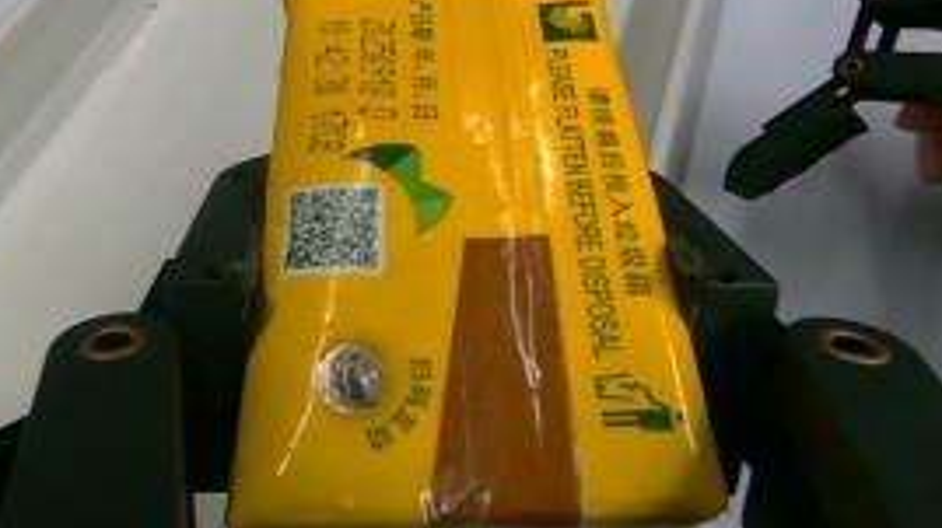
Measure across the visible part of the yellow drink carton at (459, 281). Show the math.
Physical size ~ 4.2 cm
Edges: (267, 281), (674, 281)
Size in the image = 674 - 267 = 407 px
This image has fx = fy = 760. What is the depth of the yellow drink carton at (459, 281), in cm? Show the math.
Depth = focal length * physical size / size in the image = 760 * 4.2 / 407 = 7.8 cm
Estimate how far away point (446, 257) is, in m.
0.080
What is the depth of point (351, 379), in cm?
7.3
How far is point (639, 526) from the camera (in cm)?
6.7
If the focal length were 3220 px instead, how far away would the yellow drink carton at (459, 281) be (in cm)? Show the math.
Depth = focal length * physical size / size in the image = 3220 * 4.2 / 407 = 33.2 cm
